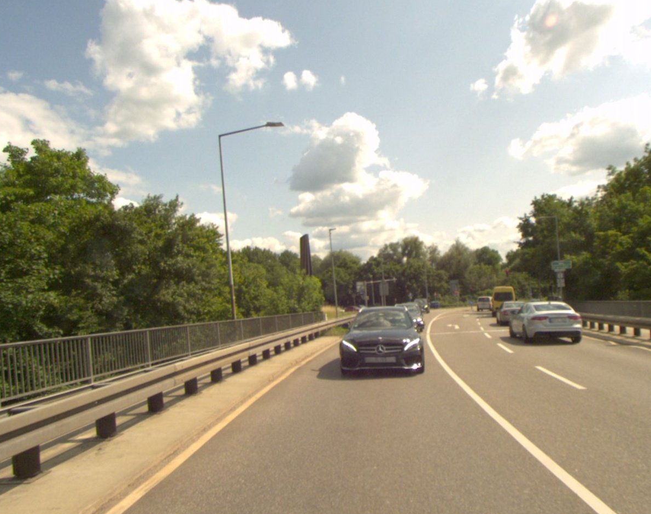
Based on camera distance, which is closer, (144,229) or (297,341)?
(297,341)

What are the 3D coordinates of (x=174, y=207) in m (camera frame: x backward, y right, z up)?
(-24.09, -6.99, 2.21)

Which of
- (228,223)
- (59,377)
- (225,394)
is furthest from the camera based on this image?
(228,223)

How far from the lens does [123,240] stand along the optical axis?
18.3m

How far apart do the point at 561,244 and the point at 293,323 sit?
29912 mm

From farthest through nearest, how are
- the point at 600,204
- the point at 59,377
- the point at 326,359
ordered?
the point at 600,204 > the point at 59,377 > the point at 326,359

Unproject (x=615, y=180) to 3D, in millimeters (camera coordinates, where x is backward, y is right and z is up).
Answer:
(-63569, 37573, 9701)

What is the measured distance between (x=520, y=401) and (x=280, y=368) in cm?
629

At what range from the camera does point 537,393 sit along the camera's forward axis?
8.34 meters

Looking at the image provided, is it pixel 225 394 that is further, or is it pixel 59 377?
pixel 59 377

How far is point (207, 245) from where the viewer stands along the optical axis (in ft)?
73.8

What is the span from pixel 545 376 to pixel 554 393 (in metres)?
1.80

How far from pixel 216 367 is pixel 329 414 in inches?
100.0

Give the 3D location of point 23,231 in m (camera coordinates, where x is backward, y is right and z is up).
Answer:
(-15.91, -9.17, 0.68)

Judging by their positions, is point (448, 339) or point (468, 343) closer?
point (468, 343)

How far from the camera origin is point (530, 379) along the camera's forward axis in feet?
32.0

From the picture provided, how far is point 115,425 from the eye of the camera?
204 inches

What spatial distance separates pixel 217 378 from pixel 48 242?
40.3ft

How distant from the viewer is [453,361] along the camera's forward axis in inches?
518

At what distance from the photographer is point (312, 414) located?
7440 millimetres

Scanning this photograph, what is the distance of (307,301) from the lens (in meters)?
31.1

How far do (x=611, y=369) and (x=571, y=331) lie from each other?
454 cm

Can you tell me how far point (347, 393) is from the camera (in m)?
9.12
